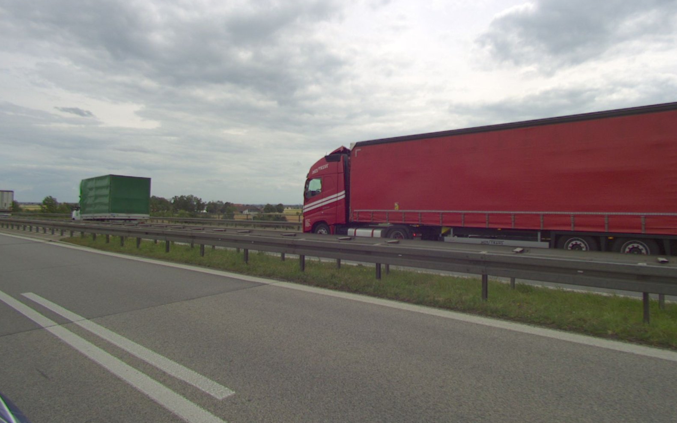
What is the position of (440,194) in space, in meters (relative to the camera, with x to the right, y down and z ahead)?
(3.35, -0.55, 13.88)

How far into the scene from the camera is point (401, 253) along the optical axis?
6.92 meters

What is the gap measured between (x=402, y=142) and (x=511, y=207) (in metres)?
4.42

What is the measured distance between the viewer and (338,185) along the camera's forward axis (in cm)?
1684

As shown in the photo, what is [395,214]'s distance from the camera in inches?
662

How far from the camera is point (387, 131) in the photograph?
49.5 feet

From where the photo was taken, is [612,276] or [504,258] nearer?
[612,276]

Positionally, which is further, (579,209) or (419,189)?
(419,189)

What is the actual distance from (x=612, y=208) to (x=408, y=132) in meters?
6.56

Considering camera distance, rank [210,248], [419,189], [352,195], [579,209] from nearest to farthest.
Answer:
1. [579,209]
2. [210,248]
3. [419,189]
4. [352,195]

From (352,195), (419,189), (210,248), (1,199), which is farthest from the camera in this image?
(1,199)

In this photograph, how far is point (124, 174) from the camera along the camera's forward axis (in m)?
22.9

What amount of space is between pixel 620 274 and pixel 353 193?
11999 millimetres

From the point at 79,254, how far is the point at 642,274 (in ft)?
44.8

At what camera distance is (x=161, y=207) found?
928 inches

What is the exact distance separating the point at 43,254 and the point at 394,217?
11.5 metres

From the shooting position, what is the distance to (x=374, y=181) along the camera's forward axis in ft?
51.9

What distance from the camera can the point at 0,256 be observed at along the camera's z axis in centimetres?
1267

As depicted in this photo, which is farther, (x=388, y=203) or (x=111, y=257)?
(x=388, y=203)

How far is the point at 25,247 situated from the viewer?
15.4 meters

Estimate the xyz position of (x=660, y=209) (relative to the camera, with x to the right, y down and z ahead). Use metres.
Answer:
(7.64, -0.05, 9.97)

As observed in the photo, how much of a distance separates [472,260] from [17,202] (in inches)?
2935

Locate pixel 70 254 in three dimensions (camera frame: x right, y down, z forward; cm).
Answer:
(-780, 122, 1264)
